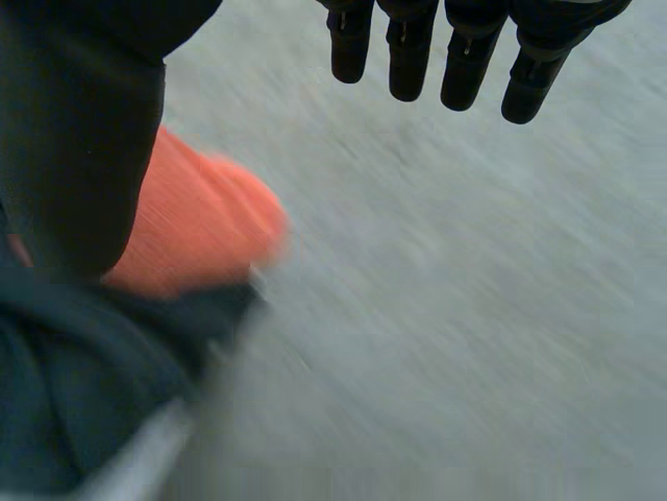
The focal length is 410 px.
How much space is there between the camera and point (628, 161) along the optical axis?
59.2 cm

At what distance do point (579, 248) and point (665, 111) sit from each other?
0.223 metres

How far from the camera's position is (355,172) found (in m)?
0.586

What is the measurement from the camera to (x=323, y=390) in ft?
2.171

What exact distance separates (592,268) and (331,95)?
472 mm

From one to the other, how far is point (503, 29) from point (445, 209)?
0.828ft

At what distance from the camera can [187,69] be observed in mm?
549

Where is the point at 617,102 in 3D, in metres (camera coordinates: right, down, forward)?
(0.407, -0.204, 0.575)

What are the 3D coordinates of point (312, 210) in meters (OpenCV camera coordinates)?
(-0.026, -0.053, 0.596)

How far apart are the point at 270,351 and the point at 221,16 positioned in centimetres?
48.1

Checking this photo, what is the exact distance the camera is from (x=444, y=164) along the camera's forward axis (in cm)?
58.6

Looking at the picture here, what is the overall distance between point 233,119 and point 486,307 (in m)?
0.467

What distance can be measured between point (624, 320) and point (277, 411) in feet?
1.884

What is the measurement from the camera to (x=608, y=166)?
593mm

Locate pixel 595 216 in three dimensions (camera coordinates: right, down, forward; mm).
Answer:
(397, -46, 608)

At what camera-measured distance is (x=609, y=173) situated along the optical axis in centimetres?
59.5

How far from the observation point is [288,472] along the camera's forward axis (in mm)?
694

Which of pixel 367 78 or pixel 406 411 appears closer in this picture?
pixel 367 78

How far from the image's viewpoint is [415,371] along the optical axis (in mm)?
657

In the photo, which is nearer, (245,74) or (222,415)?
(245,74)
